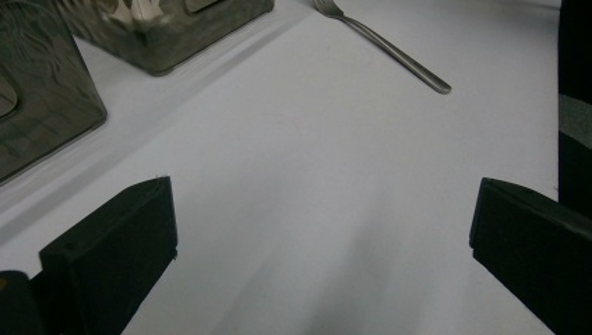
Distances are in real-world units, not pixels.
* **pixel 467,176 → pixel 84,30 length:** 28 cm
* **pixel 467,176 distance to camera:** 19 cm
* **depth of pixel 535,155:** 21 cm
* **pixel 77,101 camera range:** 16 cm
